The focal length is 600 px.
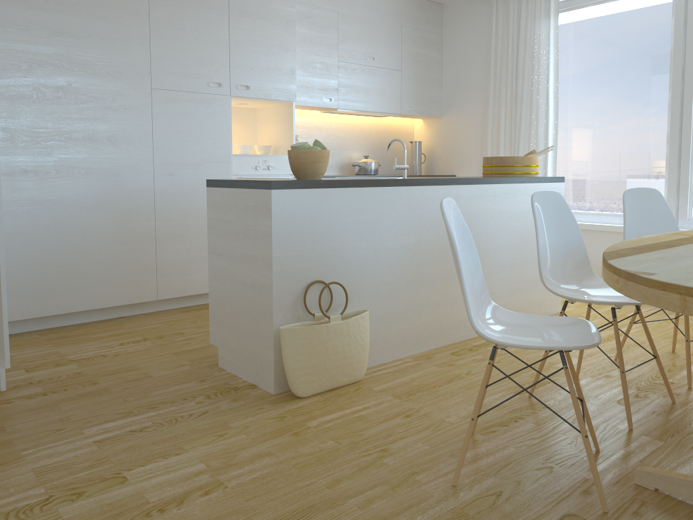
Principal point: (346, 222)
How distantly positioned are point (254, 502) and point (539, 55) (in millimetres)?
4617

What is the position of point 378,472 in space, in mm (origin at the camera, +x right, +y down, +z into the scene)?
(106, 825, 1971)

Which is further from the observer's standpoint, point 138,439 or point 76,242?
point 76,242

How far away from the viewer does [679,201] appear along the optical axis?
4.65m

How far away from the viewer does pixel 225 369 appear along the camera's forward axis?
3.00m

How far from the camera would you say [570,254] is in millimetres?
2764

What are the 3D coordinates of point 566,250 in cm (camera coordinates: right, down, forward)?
(101, 13, 276)

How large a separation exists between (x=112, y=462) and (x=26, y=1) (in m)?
2.81

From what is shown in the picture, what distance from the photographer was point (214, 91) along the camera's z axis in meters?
4.35

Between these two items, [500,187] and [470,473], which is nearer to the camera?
[470,473]

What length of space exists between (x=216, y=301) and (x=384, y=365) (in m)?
0.91

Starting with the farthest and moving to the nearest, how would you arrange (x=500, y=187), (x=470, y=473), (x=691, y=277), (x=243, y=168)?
(x=243, y=168) → (x=500, y=187) → (x=470, y=473) → (x=691, y=277)

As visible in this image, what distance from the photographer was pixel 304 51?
508 cm

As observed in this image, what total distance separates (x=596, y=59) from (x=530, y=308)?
240 cm

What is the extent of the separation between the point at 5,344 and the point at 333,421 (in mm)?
1544

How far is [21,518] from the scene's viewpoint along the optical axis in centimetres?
171

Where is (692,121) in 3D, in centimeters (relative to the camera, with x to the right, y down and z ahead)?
(260, -76, 451)

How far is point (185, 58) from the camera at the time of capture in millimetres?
4187

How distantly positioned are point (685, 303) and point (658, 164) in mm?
3816

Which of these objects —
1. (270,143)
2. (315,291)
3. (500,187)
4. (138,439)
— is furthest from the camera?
(270,143)

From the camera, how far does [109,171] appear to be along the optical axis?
12.8 ft

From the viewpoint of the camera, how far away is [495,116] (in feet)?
18.6

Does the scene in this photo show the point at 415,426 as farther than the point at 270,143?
No
